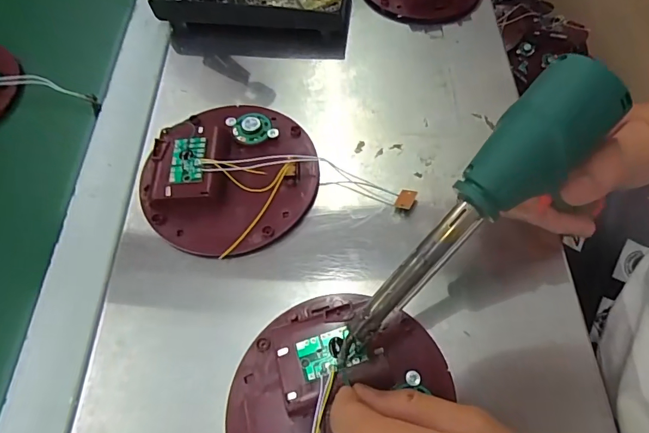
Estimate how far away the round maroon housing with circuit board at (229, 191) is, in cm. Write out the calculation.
Opposite edges: (138, 184), (319, 184)
Actual size: about 12.6 cm
Apparent size = 319 - 138 = 181 px
Focal length: about 430 px
Depth = focal length * actual size / apparent size = 430 * 12.6 / 181 = 29.9 cm
